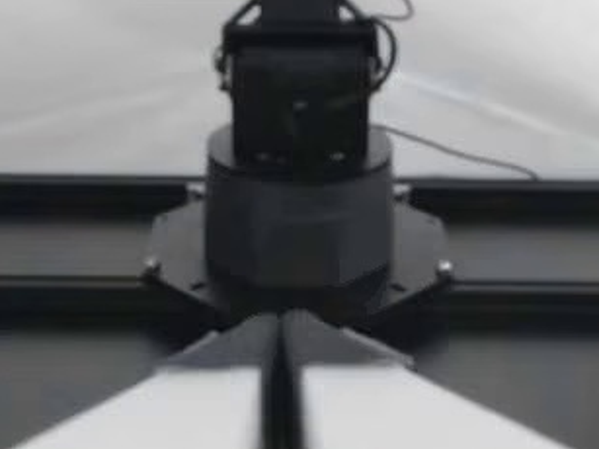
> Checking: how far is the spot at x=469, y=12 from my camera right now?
91.6 centimetres
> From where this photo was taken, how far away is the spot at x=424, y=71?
94.0 centimetres
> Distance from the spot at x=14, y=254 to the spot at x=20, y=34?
20.4 centimetres
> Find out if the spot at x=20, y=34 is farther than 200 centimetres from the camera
No
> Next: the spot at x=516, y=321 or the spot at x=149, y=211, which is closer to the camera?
The spot at x=516, y=321
